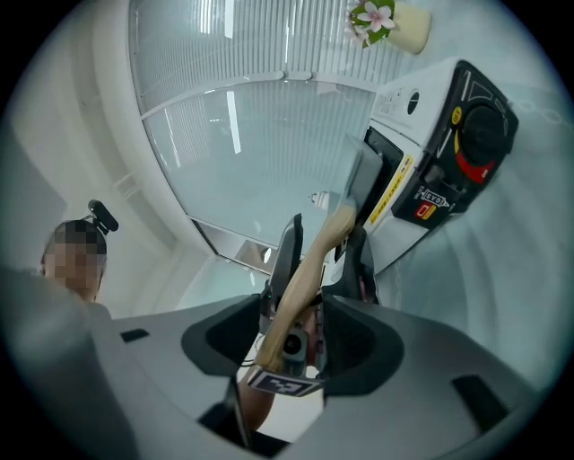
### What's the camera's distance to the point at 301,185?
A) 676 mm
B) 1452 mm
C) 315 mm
A)

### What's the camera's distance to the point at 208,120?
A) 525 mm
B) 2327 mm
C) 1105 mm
A)

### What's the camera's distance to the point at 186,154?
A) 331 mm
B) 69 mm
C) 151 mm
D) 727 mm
D)

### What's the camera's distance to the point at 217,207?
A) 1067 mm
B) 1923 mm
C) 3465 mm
A)

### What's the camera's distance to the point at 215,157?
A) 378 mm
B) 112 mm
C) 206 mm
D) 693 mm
D)

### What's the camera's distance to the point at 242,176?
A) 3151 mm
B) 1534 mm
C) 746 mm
C)

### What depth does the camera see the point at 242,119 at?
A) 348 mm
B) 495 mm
B)

